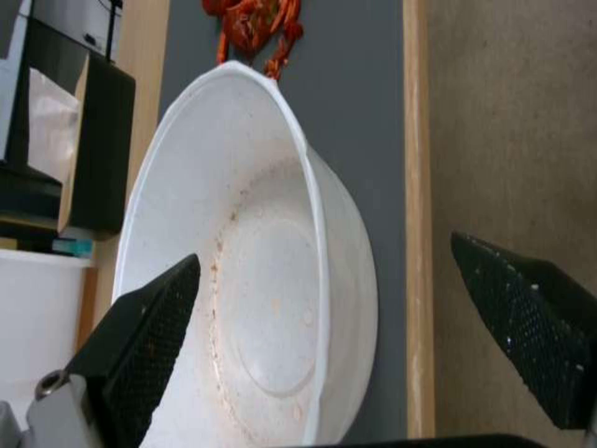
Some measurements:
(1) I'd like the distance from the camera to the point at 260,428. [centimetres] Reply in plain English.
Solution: The z-distance from the camera to the point at 260,428 is 27.5cm.
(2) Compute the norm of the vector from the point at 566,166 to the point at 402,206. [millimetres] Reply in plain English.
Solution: Taking depth into account, the point at 566,166 and the point at 402,206 are 768mm apart.
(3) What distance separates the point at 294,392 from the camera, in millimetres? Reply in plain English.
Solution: Looking through the camera, the point at 294,392 is about 253mm away.
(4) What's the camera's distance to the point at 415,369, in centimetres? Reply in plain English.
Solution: In camera coordinates, the point at 415,369 has a depth of 19.2cm.
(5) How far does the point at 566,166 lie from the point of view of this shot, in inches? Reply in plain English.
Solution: The camera is separated from the point at 566,166 by 28.4in.
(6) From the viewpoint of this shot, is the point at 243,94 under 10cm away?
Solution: no
